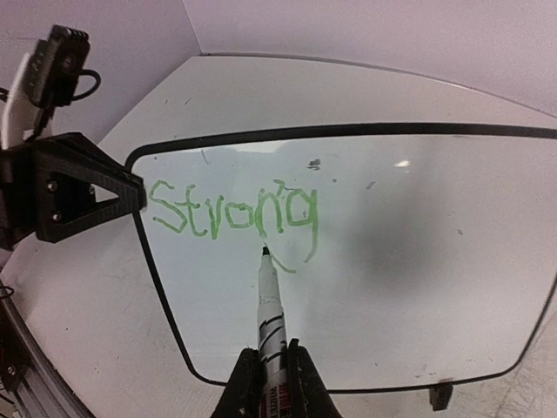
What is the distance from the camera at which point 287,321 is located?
193 mm

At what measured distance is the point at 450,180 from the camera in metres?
0.14

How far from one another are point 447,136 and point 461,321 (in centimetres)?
13.0

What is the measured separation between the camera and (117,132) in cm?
57.2

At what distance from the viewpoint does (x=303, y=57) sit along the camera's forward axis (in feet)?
2.06

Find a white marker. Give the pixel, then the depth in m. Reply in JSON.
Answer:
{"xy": [269, 300], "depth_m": 0.110}

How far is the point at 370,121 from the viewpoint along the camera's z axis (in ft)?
1.41

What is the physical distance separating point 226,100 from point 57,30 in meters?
0.43

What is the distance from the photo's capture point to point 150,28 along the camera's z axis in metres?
0.59

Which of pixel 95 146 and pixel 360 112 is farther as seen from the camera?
pixel 360 112

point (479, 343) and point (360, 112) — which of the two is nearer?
point (479, 343)

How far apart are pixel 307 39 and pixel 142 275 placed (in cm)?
56.8

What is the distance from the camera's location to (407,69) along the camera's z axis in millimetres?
518

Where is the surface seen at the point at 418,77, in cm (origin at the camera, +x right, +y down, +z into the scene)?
(27.2, -24.9, 47.7)

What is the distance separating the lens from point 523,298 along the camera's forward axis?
0.16 meters

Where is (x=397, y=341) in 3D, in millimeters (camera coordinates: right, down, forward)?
(90, 94, 188)

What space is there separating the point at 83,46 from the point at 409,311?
280 millimetres

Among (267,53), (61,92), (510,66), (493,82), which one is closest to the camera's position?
(61,92)
